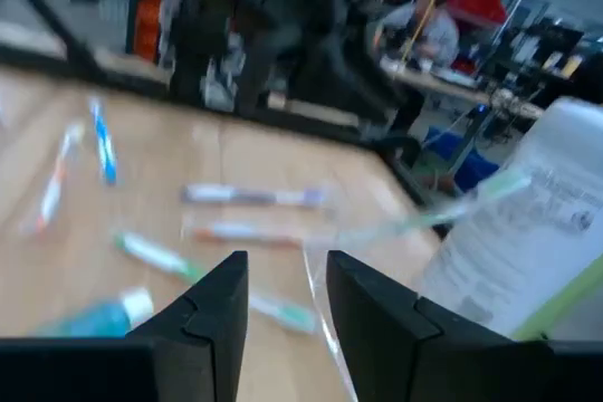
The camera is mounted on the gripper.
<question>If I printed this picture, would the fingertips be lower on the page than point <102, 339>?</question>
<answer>No.</answer>
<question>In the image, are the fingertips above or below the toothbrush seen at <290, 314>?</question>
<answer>Above.</answer>
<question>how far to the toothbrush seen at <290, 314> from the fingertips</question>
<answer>218 mm.</answer>
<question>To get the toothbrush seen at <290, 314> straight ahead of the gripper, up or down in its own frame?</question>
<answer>Down.</answer>
